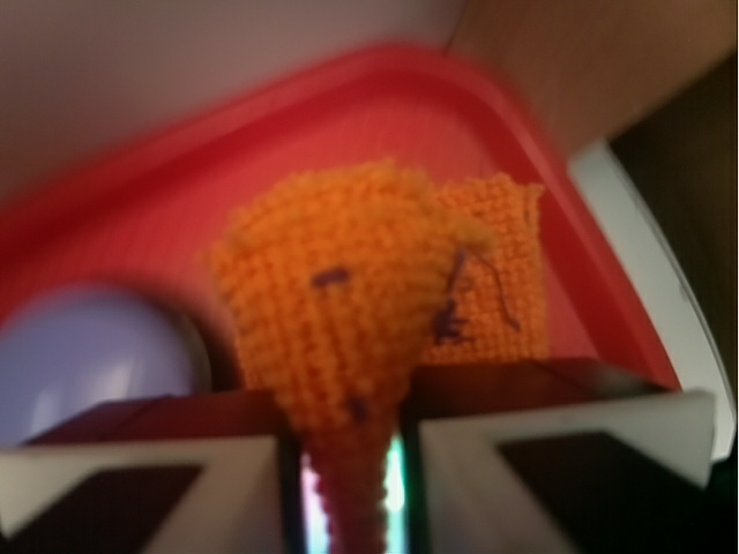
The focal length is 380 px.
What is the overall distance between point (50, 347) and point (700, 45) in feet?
0.657

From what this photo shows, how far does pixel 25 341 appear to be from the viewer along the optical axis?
0.362 ft

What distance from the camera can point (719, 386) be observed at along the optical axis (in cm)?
16.5

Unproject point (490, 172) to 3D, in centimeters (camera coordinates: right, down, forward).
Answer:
(5.7, -4.5, 15.5)

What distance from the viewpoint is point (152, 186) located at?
0.142 meters

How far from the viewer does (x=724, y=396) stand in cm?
16.5

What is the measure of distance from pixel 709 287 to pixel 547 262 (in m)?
0.090

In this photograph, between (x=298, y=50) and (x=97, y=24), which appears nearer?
(x=97, y=24)

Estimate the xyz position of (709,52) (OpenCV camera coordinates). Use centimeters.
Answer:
(9.2, -5.9, 8.3)

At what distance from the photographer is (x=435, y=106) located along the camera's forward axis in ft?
0.513

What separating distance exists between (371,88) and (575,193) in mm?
90

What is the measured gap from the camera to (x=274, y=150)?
151 millimetres

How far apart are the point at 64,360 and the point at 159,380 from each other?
1.18 inches

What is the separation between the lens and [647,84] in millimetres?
104

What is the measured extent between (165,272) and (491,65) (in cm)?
15.3

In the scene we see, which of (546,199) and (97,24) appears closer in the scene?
(97,24)

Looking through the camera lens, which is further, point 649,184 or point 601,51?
point 649,184

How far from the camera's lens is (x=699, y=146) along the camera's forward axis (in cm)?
14.9

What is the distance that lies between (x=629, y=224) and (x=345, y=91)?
0.140 metres

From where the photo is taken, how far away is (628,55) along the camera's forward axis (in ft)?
0.337

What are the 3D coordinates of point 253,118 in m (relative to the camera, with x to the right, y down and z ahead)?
(-0.036, -0.061, 0.139)
